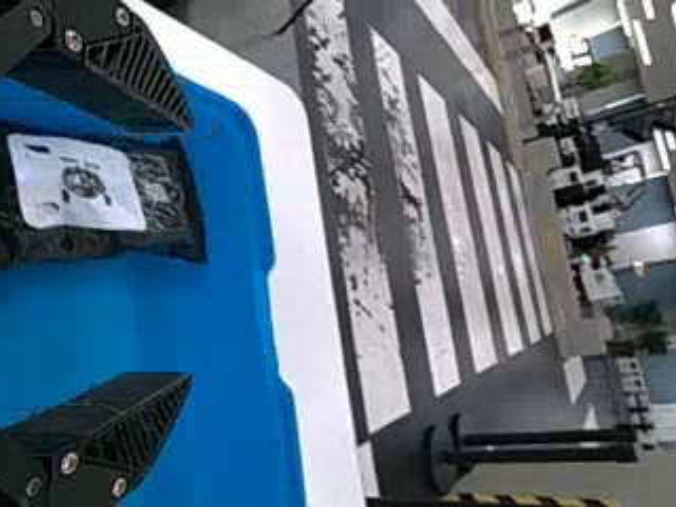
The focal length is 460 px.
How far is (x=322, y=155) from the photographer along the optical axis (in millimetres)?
2031

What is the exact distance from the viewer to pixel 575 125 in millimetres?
7693

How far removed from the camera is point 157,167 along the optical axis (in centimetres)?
30.5

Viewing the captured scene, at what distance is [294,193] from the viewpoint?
0.494m

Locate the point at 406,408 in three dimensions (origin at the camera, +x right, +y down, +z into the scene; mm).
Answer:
(328, 741, 2167)

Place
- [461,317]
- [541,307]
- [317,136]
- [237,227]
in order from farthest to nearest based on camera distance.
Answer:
[541,307] → [461,317] → [317,136] → [237,227]

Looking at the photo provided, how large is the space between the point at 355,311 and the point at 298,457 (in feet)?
5.535

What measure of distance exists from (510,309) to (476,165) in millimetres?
1411

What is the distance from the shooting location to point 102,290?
295 mm

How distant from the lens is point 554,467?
2366 millimetres

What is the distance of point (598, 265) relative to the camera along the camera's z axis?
8.359 metres

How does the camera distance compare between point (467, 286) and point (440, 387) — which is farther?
point (467, 286)

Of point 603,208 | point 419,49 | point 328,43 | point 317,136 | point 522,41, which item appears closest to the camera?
point 317,136

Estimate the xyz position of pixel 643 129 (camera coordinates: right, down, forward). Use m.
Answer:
(3.976, -1.614, 5.753)

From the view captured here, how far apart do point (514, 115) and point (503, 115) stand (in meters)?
0.207

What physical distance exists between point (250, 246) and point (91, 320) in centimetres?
10.7

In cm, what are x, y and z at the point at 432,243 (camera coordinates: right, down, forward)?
(60.3, -6.1, 291.4)

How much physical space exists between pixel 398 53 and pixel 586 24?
33.479 feet

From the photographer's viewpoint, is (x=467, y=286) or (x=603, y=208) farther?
(x=603, y=208)

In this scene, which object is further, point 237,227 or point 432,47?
point 432,47

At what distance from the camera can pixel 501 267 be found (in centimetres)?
428.7

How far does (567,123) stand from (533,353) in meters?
4.933

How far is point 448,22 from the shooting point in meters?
4.810
